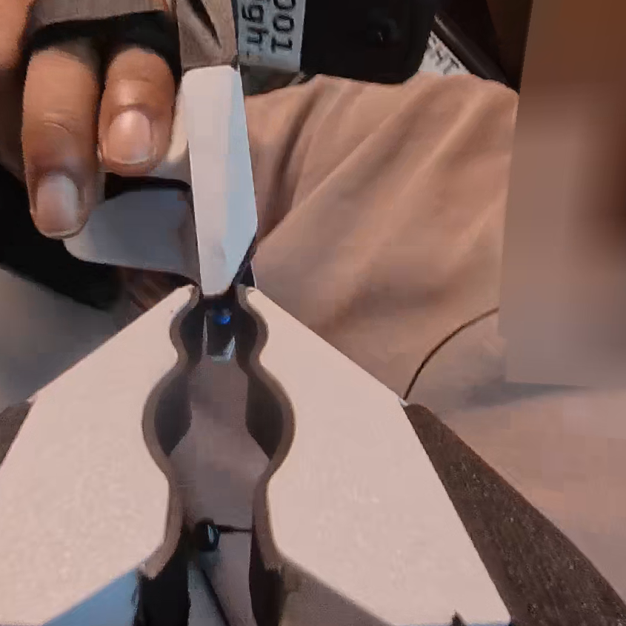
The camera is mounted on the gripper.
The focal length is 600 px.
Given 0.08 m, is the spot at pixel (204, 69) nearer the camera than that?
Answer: no
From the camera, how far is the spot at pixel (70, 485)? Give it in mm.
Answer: 75 mm
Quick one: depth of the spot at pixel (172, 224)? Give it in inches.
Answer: 7.5 in
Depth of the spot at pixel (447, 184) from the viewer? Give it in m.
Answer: 0.369 m
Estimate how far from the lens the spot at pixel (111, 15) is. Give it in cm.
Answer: 15.9 cm
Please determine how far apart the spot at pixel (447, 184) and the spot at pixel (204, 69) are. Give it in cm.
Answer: 23.5 cm
